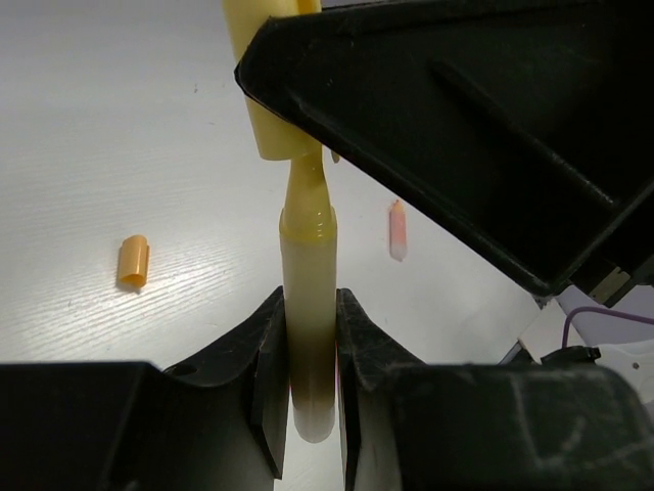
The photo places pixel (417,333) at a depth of 52cm.
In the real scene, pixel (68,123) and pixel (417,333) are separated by 45cm, point to point.
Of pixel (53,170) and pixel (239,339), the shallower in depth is pixel (239,339).
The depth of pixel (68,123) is 38cm.
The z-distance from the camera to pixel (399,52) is 7cm.
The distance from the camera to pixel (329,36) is 7cm.
